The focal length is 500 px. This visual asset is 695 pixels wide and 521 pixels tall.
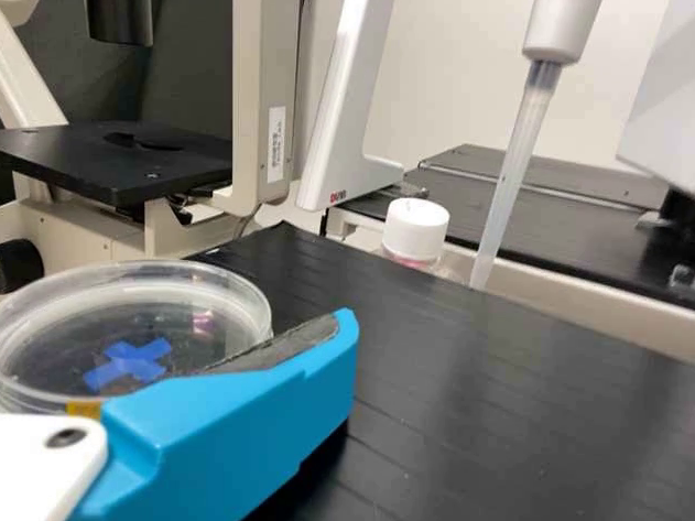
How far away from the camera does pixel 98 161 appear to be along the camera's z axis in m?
0.377

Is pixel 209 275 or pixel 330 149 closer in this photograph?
pixel 209 275

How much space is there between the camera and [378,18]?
349 mm

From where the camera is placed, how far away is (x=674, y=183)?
38.1 cm

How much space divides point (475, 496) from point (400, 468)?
0.022m

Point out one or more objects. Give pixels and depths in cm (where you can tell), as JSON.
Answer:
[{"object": "petri dish", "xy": [182, 332]}, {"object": "counter", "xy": [490, 380], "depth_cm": 19.4}]

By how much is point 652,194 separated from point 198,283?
0.549 m

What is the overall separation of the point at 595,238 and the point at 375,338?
0.264m

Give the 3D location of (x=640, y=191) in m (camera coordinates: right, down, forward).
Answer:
(0.337, -0.080, 0.576)

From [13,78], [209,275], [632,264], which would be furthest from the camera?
[13,78]

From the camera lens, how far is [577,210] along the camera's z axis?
1.548 ft

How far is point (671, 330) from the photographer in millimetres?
296

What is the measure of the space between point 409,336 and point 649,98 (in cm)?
38.0

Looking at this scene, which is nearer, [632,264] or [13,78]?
[632,264]

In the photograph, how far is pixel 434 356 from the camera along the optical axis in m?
0.206

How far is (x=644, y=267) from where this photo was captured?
34.4 cm

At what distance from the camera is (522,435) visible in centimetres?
16.7

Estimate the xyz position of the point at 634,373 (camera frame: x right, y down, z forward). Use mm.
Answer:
(122, 48, 212)
